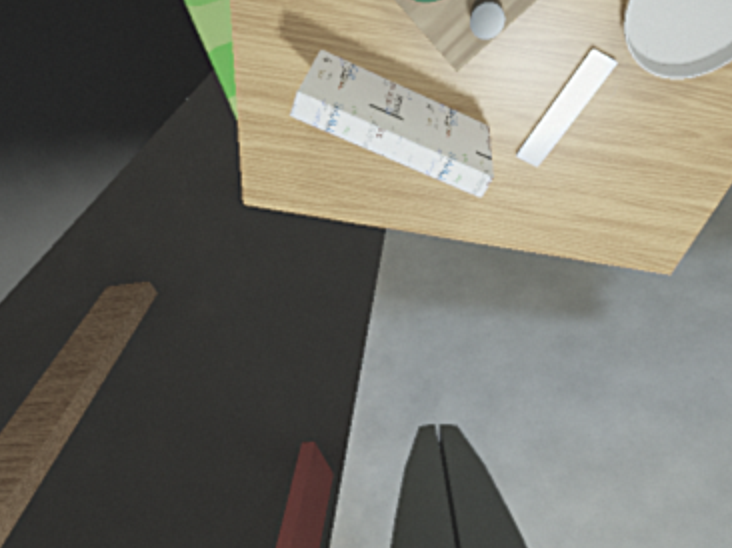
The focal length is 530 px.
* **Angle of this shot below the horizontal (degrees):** 48
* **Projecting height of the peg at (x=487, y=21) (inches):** 0.8
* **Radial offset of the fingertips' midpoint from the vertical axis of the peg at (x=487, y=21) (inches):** 1.3
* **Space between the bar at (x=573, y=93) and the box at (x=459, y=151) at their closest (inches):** 1.3
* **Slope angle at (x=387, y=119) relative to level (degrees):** 89
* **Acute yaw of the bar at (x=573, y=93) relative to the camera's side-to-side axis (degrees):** 67
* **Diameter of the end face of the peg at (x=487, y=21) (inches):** 0.9
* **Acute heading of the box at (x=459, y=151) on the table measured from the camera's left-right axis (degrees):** 21
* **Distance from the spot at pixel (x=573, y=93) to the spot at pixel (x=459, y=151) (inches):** 4.3
